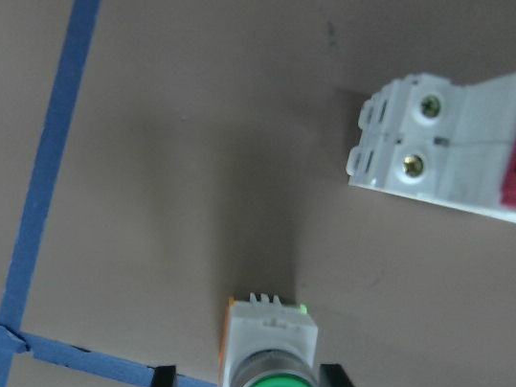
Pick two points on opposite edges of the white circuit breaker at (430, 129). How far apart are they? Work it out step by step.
Actual size ≈ 3.7 cm
Endpoints: (430, 75), (430, 202)
Size in pixels = 202 - 75 = 127 px
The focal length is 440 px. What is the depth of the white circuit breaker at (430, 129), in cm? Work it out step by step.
Depth = focal length * actual size / size in pixels = 440 * 3.7 / 127 = 12.8 cm
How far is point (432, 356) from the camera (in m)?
0.19
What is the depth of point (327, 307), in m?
0.18
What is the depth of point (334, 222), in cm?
17.7
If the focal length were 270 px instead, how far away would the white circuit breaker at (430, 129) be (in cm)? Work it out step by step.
Depth = focal length * actual size / size in pixels = 270 * 3.7 / 127 = 7.9 cm
